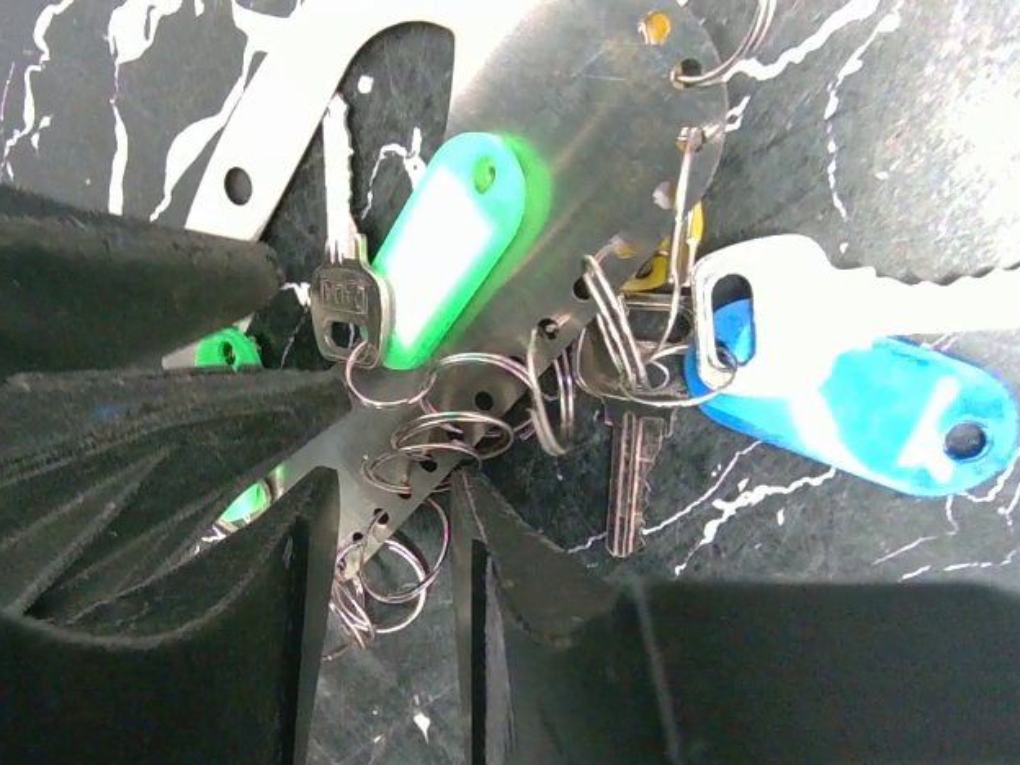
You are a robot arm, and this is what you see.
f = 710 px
Which is nearer to bumping into the bottom border of the picture: the bare metal key at (641, 425) or the green-tagged key at (453, 232)?
The bare metal key
Which way should a wrist camera swing, right or left, to re-center its view from the green-tagged key at (453, 232) to the bare metal key at (641, 425)?
Right
Pushing the bare metal key at (641, 425) away from the green-tagged key at (453, 232): left or right, camera view?
Right
Scanning this photo from bottom to top, which do you reach first, the bare metal key at (641, 425) or the green-tagged key at (453, 232)?
The bare metal key
